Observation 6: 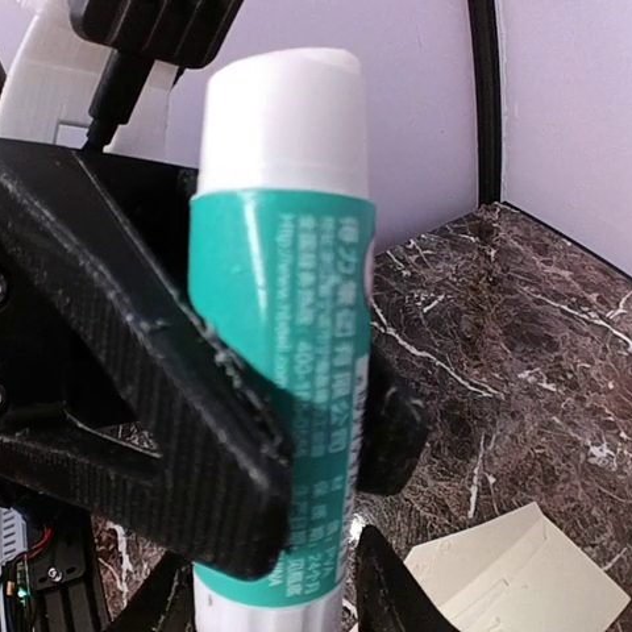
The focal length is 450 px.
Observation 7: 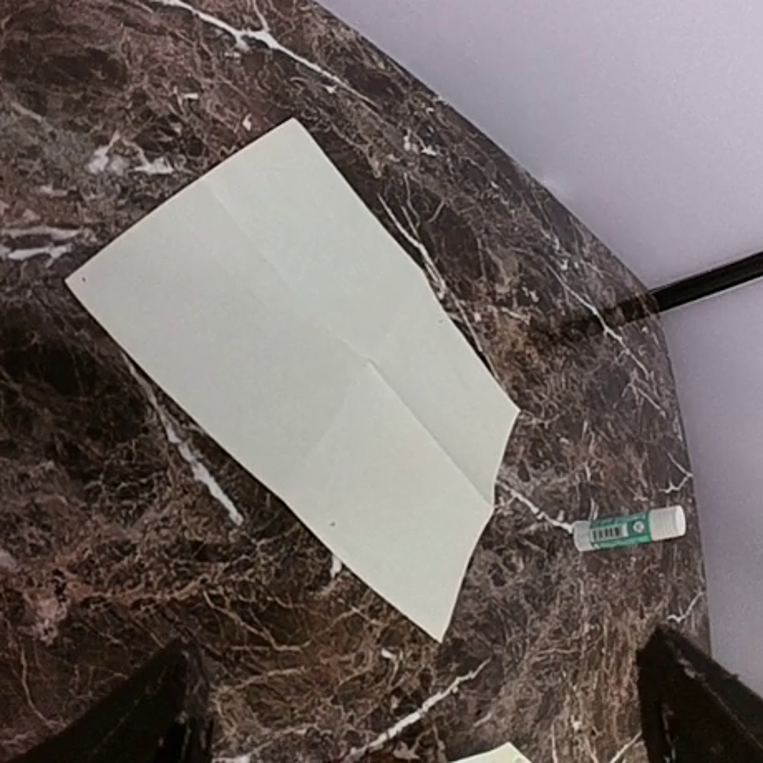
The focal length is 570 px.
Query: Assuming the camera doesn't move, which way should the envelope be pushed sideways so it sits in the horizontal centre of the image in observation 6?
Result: left
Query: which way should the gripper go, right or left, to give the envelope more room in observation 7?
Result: right
